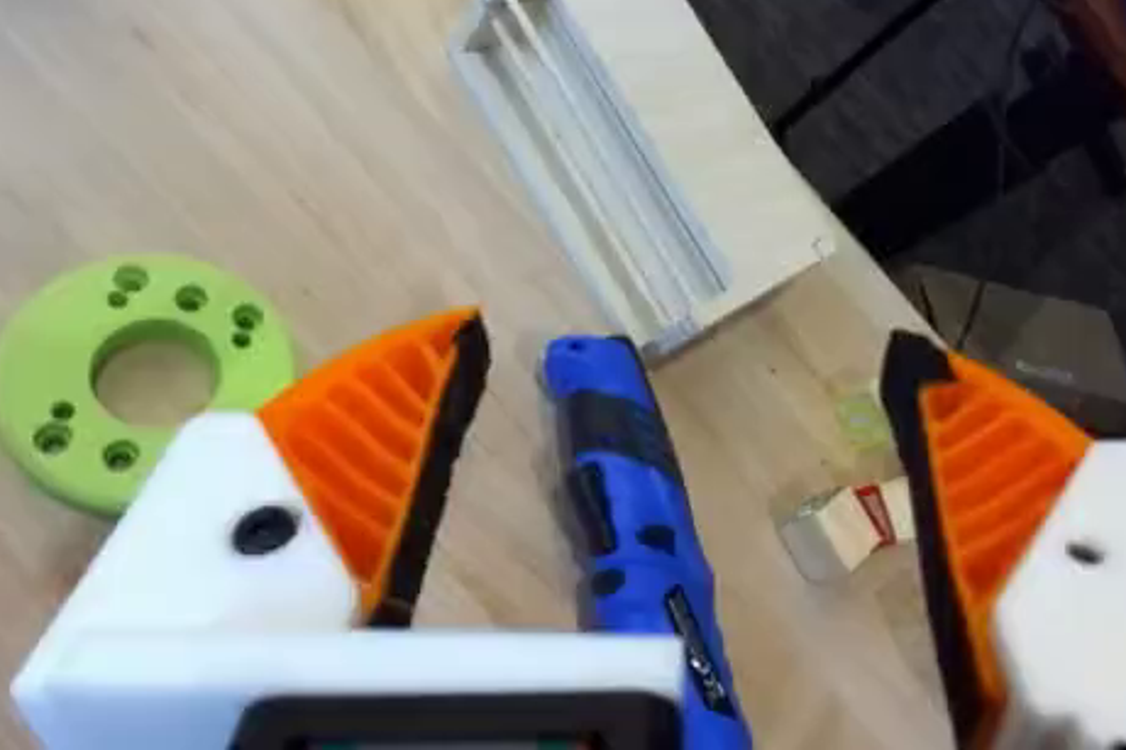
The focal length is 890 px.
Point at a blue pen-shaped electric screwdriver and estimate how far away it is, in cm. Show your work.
Pixel: (650, 580)
Edge pixels: (591, 558), (694, 534)
Size in pixels = √((694 − 591)² + (558 − 534)²) = 106 px
Physical size ≈ 4.1 cm
Distance = focal length × physical size ÷ size in pixels = 890 × 4.1 ÷ 106 = 34.4 cm
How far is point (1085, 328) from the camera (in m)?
2.071
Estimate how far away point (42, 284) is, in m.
0.304
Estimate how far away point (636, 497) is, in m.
0.351
